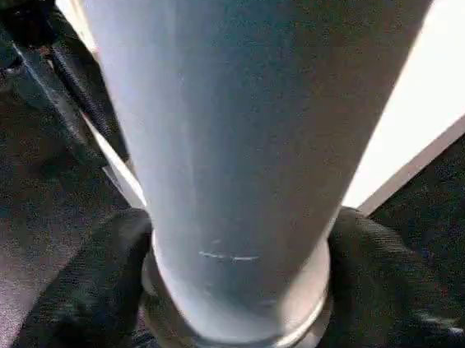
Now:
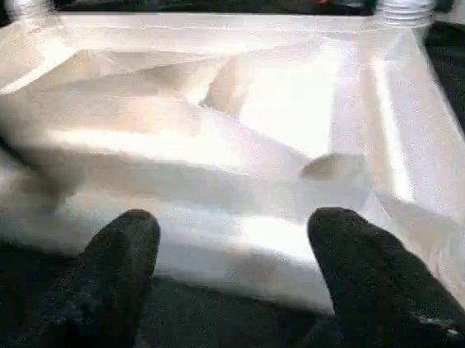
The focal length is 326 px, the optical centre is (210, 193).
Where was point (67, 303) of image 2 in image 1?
on the gripper
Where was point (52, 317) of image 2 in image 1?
on the gripper
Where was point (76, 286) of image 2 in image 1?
on the gripper
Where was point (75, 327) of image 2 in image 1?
on the gripper
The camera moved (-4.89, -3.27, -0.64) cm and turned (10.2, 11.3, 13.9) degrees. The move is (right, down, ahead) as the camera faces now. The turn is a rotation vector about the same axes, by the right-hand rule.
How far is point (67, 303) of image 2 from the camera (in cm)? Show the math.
Same point in image 1: it moves with the camera, so can't triangulate
Estimated depth ≈ 6.4 cm
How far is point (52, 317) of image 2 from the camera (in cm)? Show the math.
Same point in image 1: it moves with the camera, so can't triangulate
Estimated depth ≈ 6.1 cm
